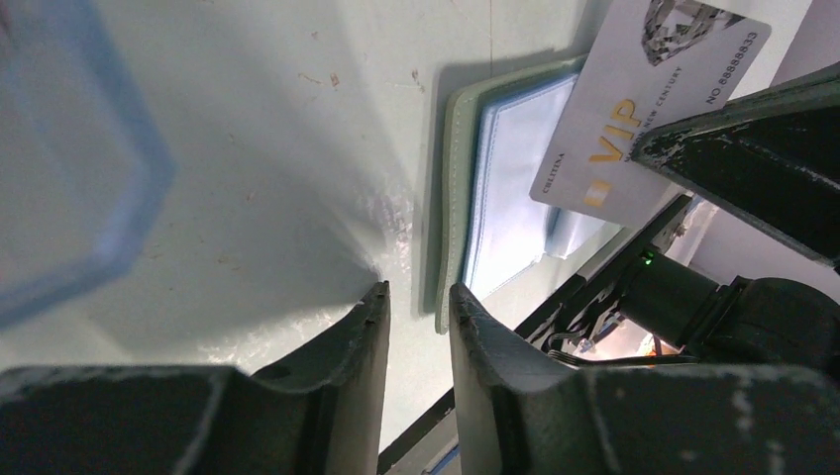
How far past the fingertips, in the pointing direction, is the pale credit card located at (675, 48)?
approximately 2.7 in
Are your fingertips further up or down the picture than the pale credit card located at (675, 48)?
down
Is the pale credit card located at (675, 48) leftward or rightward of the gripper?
right
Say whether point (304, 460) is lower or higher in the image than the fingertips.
lower
